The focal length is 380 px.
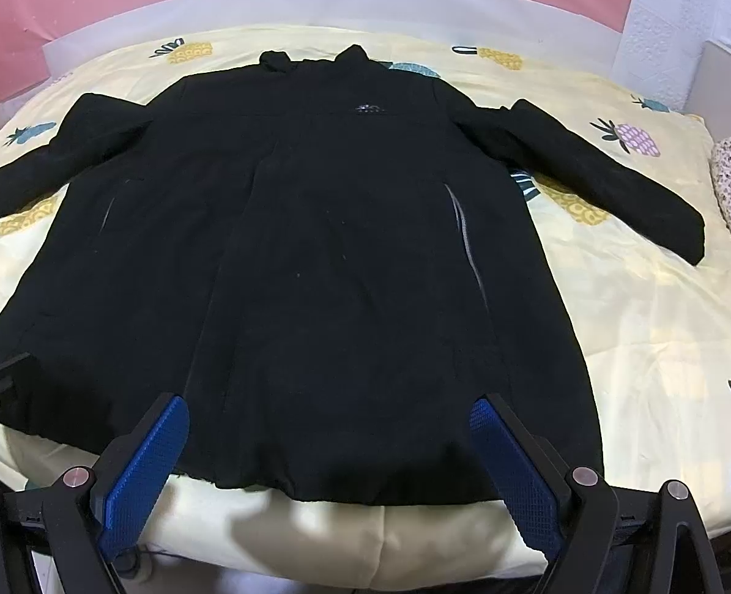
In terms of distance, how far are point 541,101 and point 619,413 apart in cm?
63.6

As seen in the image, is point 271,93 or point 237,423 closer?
point 237,423

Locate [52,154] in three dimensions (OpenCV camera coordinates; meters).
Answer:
(-0.476, -0.225, 0.401)

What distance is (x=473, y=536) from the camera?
19.7 centimetres

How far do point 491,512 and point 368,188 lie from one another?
284 mm

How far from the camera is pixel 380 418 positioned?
8.30 inches

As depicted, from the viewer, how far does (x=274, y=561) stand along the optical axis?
18.9 cm

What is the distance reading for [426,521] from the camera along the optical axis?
0.202 metres

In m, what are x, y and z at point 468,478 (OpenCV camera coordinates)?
(0.063, 0.106, 0.199)

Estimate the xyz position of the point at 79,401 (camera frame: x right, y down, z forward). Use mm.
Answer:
(-183, 69, 186)

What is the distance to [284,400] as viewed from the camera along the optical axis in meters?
0.207

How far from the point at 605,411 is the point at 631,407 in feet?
0.113

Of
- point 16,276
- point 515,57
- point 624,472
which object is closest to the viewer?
point 624,472

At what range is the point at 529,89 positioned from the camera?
666mm

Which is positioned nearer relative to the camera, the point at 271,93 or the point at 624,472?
the point at 624,472

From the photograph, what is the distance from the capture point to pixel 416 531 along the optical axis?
199 mm

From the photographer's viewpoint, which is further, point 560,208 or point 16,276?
point 560,208

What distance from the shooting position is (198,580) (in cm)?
45.8

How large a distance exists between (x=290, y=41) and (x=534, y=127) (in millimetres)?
586

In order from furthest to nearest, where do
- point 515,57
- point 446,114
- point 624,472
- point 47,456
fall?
point 515,57, point 446,114, point 624,472, point 47,456

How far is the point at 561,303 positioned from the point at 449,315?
0.106 meters

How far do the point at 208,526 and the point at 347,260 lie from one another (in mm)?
209

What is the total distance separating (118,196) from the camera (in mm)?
322
